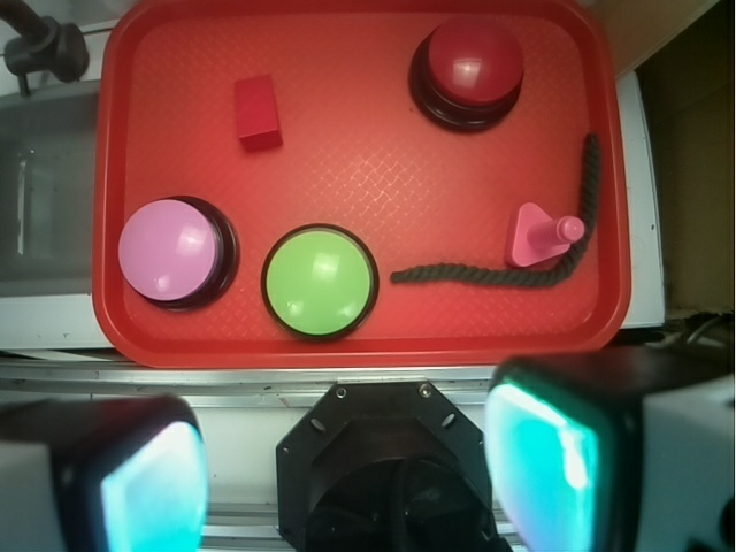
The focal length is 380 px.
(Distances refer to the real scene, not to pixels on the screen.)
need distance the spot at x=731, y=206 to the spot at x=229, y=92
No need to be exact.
approx 0.39 metres

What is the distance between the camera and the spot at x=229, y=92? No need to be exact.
It's about 0.29 metres away.

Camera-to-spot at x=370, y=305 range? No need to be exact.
The spot at x=370, y=305 sits about 0.27 metres away.

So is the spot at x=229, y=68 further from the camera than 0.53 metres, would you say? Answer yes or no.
No.

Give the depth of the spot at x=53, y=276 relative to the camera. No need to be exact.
Depth: 0.28 metres.

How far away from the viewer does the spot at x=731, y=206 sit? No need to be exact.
Roughly 0.25 metres.

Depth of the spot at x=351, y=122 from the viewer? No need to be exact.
Somewhere near 0.29 metres.

